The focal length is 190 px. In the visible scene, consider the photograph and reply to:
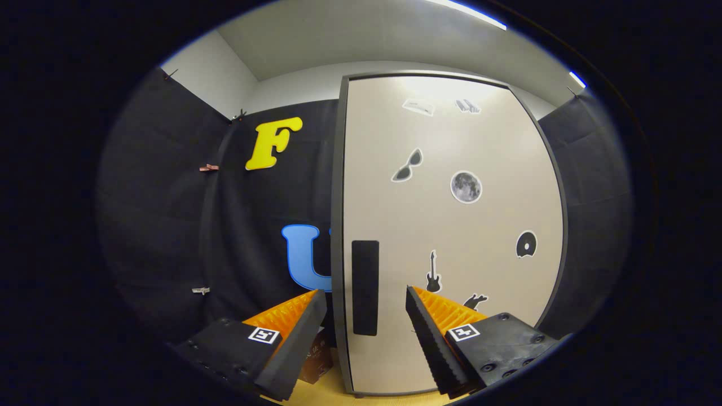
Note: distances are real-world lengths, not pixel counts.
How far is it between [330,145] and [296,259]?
51.0 centimetres

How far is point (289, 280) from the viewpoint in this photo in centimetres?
58.9

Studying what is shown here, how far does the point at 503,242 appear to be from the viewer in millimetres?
137

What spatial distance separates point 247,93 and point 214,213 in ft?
3.530

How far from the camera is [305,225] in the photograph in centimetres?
62.5

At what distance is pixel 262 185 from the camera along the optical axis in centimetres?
65.2

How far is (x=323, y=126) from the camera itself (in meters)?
0.685

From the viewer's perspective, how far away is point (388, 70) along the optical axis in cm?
22.4

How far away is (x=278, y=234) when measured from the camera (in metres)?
0.618

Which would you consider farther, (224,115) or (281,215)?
(224,115)

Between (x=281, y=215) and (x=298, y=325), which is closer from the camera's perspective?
(x=298, y=325)

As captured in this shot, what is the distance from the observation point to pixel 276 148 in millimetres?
677

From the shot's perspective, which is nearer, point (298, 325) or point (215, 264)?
point (298, 325)

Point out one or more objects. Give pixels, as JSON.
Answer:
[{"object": "tall beige cabinet door", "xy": [457, 237]}, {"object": "brown box", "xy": [317, 361]}]

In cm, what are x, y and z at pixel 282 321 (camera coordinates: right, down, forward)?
(-4.8, 7.8, 8.1)

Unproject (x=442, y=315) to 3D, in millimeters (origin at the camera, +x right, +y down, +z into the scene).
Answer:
(48, 74, 83)

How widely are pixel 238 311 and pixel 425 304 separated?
34.77 inches

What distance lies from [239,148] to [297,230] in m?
0.564
